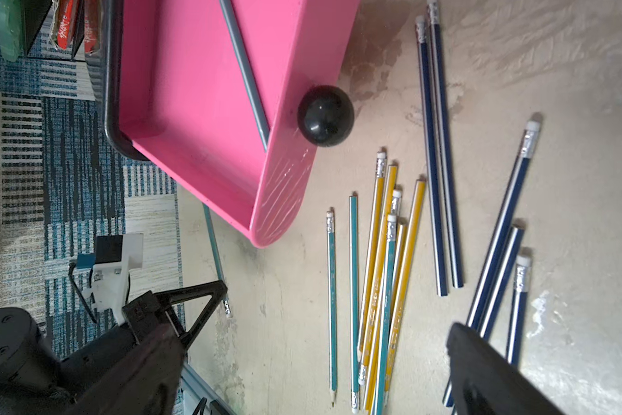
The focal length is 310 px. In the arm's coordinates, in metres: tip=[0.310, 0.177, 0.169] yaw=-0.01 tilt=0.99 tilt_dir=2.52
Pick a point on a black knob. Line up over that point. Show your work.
Black knob: pixel (325, 122)
Going straight down, the gripper lands at: (509, 265)
Offset right in the image ≈ -0.046 m
Offset up in the image ≈ 0.076 m
Image right, in the arm's axes = (cos(yaw), sin(yaw)) = (cos(-0.01), sin(-0.01)) = (1.000, -0.010)
Image up, in the arm's axes = (-sin(yaw), cos(yaw)) = (0.010, 1.000)
Move = offset right * image right + offset up * image up = -0.046 * (1.000, -0.010) + 0.076 * (0.010, 1.000) = (-0.045, 0.076) m
Goal = tip + move = (0.310, 0.177) + (-0.045, 0.076) = (0.265, 0.253) m
Distance to move = sqrt((-0.045)^2 + 0.076^2) = 0.088 m
Lined up already (within 0.02 m)? 0.088 >= 0.02, so no
